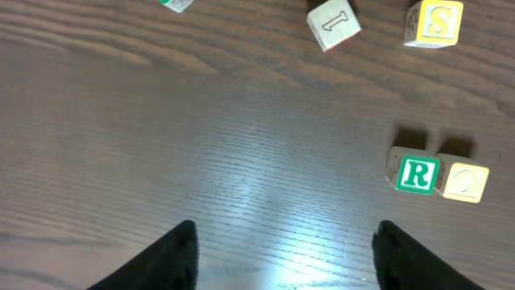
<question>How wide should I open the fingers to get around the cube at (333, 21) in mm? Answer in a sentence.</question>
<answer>Width-wise, the cube at (333, 21) comes in at 31 millimetres.</answer>
